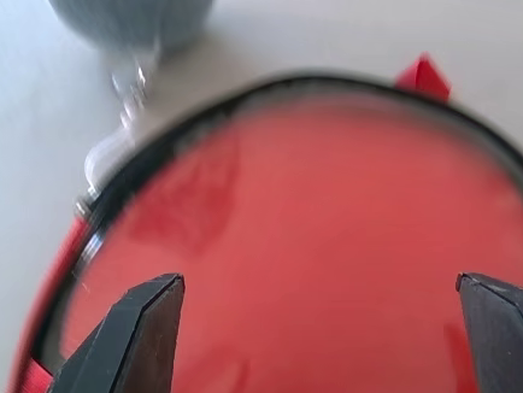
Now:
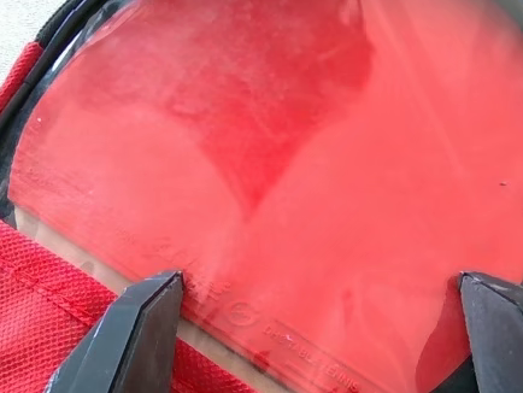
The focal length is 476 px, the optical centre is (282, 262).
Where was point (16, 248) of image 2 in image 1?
hidden
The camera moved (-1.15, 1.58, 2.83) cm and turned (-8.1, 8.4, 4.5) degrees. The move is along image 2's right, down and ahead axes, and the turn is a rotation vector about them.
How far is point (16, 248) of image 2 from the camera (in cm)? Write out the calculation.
In image 1: hidden, so can't triangulate
Estimated depth ~ 12.8 cm
